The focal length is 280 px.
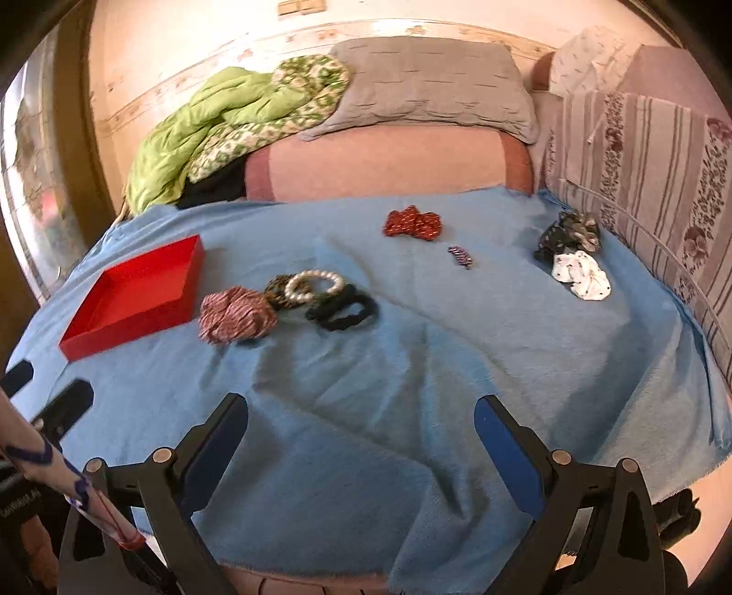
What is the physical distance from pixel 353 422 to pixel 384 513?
6.9 cm

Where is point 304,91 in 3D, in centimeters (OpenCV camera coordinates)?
(-14.5, -57.3, 53.7)

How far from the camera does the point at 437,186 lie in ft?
2.121

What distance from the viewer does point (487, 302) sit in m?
0.280

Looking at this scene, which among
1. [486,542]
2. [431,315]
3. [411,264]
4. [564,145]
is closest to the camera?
[486,542]

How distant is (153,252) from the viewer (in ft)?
1.386

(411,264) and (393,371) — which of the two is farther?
(411,264)

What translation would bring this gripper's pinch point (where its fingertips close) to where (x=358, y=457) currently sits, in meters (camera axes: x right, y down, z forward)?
(-0.003, 0.052, 0.032)

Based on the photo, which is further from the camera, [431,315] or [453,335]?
[431,315]

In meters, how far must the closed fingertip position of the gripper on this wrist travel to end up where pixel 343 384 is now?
0.088

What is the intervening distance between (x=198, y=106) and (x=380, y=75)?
1.766 feet

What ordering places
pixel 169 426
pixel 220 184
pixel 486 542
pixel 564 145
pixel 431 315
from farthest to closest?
pixel 220 184, pixel 564 145, pixel 431 315, pixel 169 426, pixel 486 542

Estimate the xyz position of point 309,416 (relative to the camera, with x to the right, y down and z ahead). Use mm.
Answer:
(-35, 68, 181)

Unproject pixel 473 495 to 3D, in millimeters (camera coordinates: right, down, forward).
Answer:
(65, 104, 129)

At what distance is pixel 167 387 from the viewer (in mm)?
218

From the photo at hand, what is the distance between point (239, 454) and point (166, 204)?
83.7cm

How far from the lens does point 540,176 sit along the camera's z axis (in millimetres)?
600

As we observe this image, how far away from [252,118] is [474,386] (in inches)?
31.99

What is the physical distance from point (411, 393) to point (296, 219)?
0.460 meters

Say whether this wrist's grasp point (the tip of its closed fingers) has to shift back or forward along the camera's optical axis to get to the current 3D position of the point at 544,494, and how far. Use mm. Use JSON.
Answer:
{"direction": "back", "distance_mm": 77}

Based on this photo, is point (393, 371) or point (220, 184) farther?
point (220, 184)

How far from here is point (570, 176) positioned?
1.532 feet

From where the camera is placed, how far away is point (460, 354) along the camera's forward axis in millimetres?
224

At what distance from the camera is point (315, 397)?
8.11 inches

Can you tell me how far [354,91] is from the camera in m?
0.545

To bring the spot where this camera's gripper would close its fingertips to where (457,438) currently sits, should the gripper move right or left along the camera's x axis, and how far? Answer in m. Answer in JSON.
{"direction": "right", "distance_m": 0.063}

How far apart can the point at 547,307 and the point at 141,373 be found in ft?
1.477
